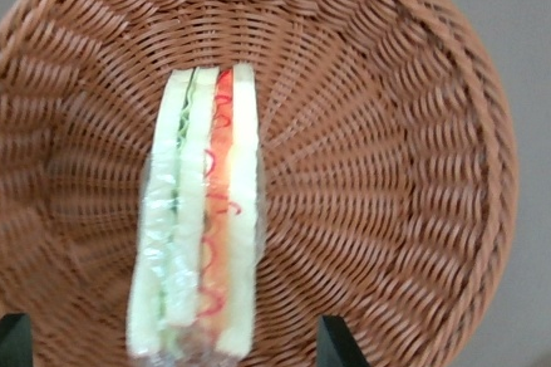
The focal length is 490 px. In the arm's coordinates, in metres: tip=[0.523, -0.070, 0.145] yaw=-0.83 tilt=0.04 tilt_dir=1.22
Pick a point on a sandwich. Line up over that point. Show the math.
Sandwich: pixel (198, 221)
Where the gripper would land: (183, 292)
Gap right in the picture ≈ 0.005 m
Gap up in the picture ≈ 0.022 m
Picture right, in the arm's axes = (cos(yaw), sin(yaw)) = (cos(-0.83), sin(-0.83)) = (0.675, -0.738)
Picture up, in the arm's axes = (-sin(yaw), cos(yaw)) = (0.738, 0.675)
Move = gap right × picture right + gap up × picture up = 0.005 × (0.675, -0.738) + 0.022 × (0.738, 0.675) = (0.020, 0.011) m
Target = tip + move = (0.523, -0.070) + (0.020, 0.011) = (0.543, -0.059) m
Length of the move = √(0.020² + 0.011²) = 0.023 m
Lined up before moving (within 0.02 m)? 0.023 ≥ 0.02, so no
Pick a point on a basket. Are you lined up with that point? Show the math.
Basket: pixel (438, 109)
Where the gripper would land: (183, 292)
Gap right in the picture ≈ 0.132 m
Gap up in the picture ≈ 0.067 m
Picture right, in the arm's axes = (cos(yaw), sin(yaw)) = (cos(-0.83), sin(-0.83)) = (0.675, -0.738)
Picture up, in the arm's axes = (-sin(yaw), cos(yaw)) = (0.738, 0.675)
Move = gap right × picture right + gap up × picture up = 0.132 × (0.675, -0.738) + 0.067 × (0.738, 0.675) = (0.139, -0.052) m
Target = tip + move = (0.523, -0.070) + (0.139, -0.052) = (0.662, -0.122) m
Length of the move = √(0.139² + (-0.052)²) = 0.148 m
Lined up (within 0.02 m)? 0.148 ≥ 0.02, so no
